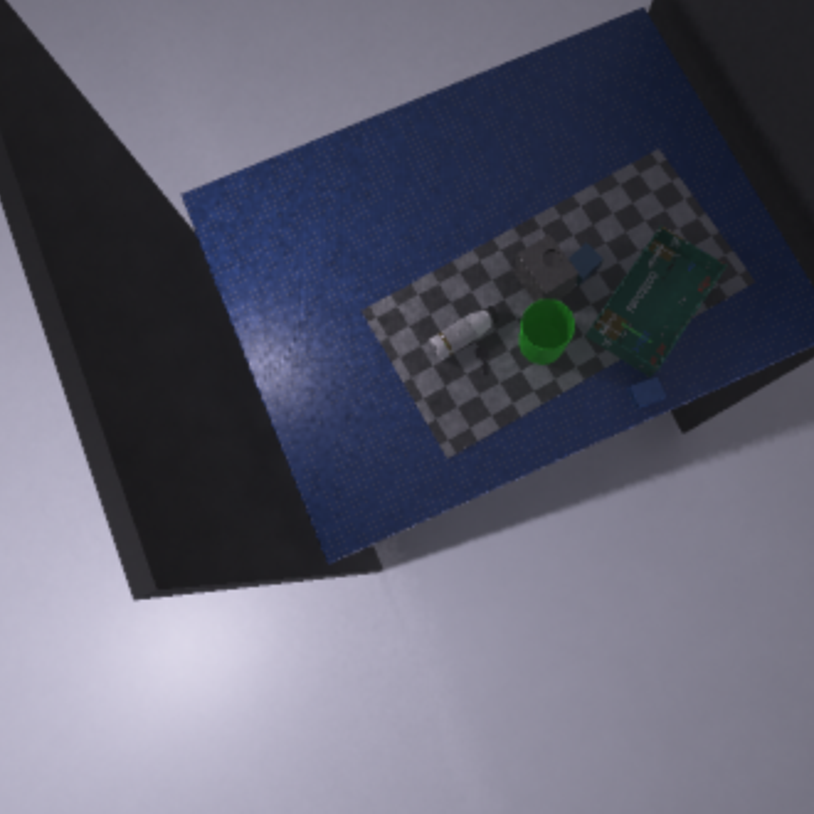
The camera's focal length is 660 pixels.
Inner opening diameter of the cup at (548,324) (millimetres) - 83 millimeters
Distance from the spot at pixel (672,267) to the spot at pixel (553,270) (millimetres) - 235 millimeters
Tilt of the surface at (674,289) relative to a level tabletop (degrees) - 0 degrees
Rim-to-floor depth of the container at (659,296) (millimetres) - 43 millimeters
